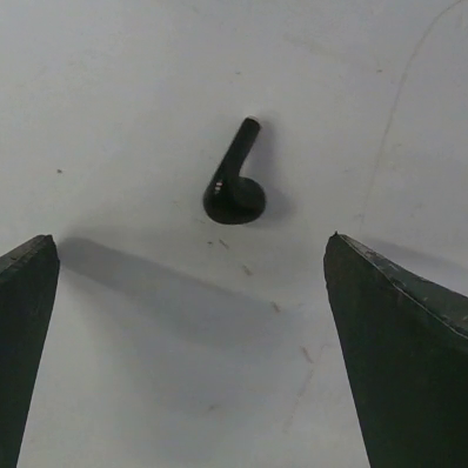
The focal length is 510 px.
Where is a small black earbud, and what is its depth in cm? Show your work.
Location: (234, 200)
Edges: (234, 138), (234, 224)
Apparent size = 224 − 138 = 86 px
Physical size ≈ 2.5 cm
Distance from the camera = focal length × physical size / apparent size = 510 × 2.5 / 86 = 14.8 cm
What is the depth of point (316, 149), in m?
0.155
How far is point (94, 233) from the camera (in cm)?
15.2
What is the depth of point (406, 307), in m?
0.094
